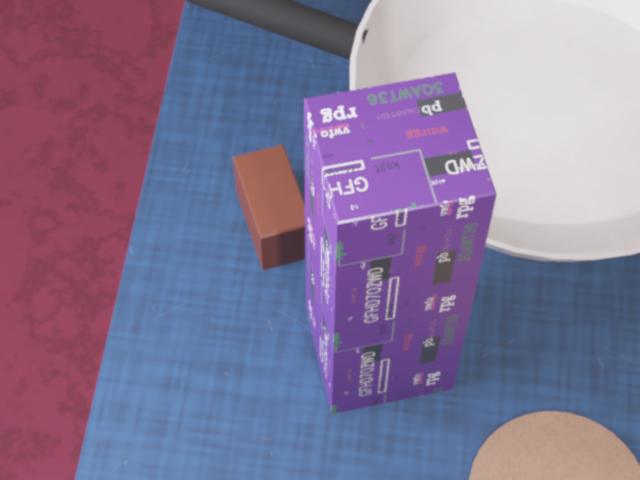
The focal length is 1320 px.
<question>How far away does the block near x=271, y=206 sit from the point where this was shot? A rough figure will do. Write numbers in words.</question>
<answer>Seven hundred twenty-four millimetres.</answer>
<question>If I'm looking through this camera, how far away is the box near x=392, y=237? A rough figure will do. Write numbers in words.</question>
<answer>Five hundred fifty-two millimetres.</answer>
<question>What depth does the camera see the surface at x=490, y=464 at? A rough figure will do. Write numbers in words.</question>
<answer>Six hundred eighty-six millimetres.</answer>
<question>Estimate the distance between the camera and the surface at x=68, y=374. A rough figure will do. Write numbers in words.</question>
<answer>One thousand six hundred eighty-two millimetres.</answer>
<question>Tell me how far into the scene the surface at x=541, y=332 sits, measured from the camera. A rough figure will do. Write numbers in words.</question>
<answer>Seven hundred twenty-nine millimetres.</answer>
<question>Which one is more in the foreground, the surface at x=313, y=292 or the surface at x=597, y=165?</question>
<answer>The surface at x=313, y=292.</answer>
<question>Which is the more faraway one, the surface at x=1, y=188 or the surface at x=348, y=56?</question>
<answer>The surface at x=1, y=188.</answer>
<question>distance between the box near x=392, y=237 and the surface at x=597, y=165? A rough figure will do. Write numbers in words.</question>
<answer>Two hundred sixty-seven millimetres.</answer>
